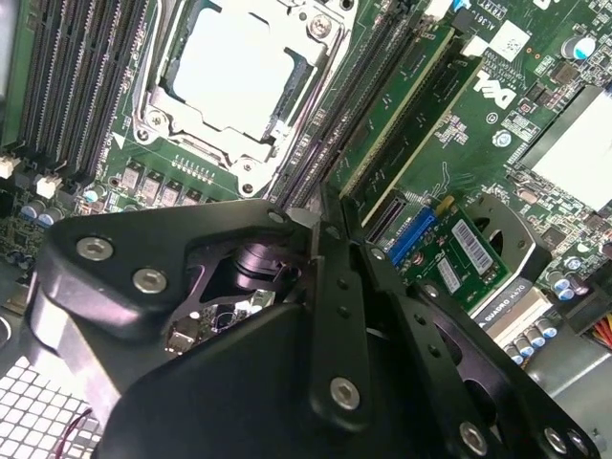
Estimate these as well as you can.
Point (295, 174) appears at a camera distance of 18.8 cm.
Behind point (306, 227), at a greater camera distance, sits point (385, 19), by 2.0 cm.
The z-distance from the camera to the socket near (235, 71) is 15.9 cm.
